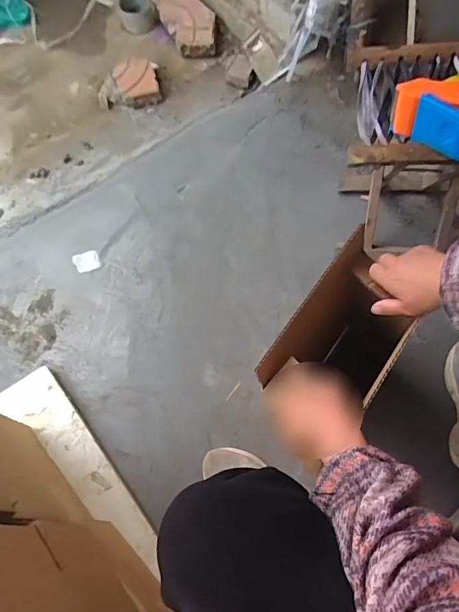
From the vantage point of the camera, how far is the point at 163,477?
30.03 inches

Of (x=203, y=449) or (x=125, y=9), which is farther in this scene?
(x=125, y=9)

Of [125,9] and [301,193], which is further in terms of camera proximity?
[125,9]

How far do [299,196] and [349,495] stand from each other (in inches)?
30.48

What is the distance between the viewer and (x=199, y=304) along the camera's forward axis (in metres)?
0.91

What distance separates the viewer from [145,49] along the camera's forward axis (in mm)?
1383

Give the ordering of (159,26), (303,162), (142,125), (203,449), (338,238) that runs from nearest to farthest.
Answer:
(203,449)
(338,238)
(303,162)
(142,125)
(159,26)

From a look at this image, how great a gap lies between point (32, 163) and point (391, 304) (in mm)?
974

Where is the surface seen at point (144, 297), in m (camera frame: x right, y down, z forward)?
(-0.161, 0.002, 0.944)

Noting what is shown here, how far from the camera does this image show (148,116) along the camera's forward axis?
3.962 feet

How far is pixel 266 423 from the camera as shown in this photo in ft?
2.44

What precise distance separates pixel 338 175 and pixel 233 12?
53.8 centimetres

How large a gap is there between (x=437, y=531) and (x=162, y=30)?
4.588ft

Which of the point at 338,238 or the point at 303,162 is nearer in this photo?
the point at 338,238

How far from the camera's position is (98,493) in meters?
0.74

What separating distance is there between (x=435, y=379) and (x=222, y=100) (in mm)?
848

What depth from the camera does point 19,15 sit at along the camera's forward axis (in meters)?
1.41

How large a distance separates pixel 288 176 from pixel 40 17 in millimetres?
917

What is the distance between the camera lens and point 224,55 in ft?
4.25

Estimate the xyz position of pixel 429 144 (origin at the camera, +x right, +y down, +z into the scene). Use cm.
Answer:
(29.0, -21.7, 65.4)

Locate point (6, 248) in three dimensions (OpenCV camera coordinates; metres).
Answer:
(-0.455, -0.092, 1.064)

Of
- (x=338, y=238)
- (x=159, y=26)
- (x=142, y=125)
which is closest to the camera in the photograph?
(x=338, y=238)

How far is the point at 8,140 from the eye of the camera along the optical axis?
125.2 centimetres
